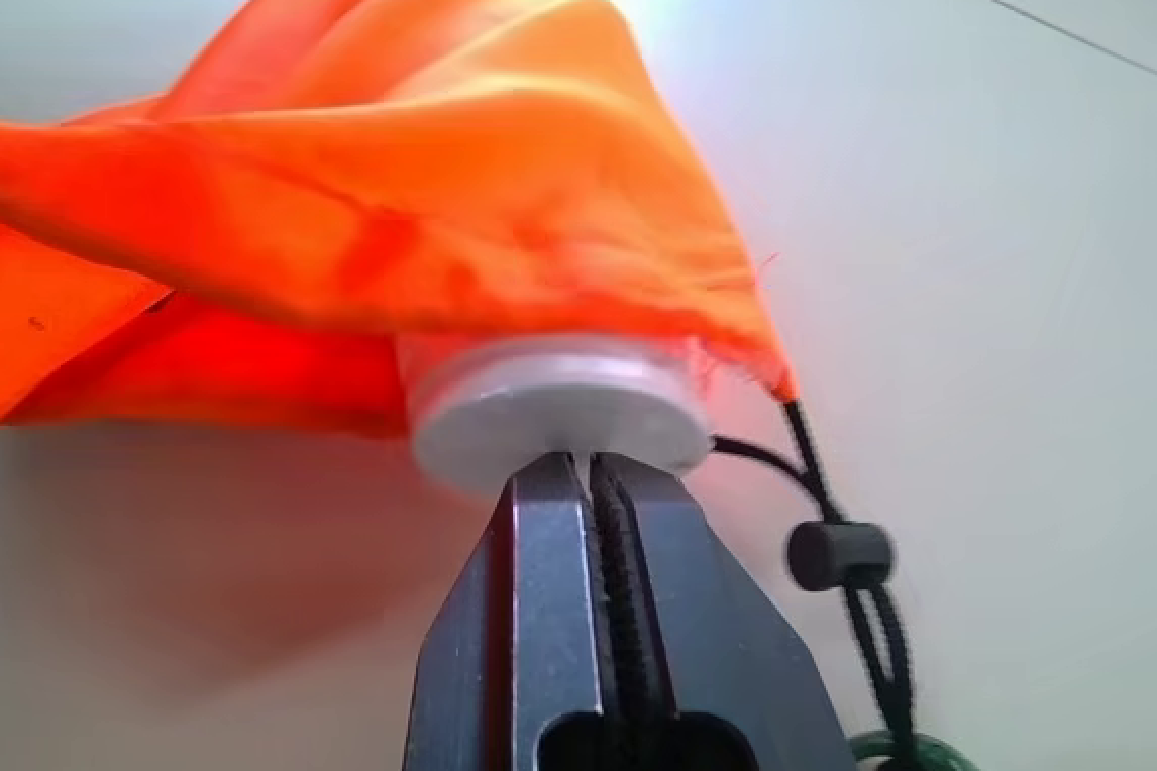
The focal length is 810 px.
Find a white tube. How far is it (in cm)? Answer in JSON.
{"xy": [558, 408], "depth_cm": 9.2}
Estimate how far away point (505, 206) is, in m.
0.100
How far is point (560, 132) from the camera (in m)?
0.105
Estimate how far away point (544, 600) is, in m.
0.066
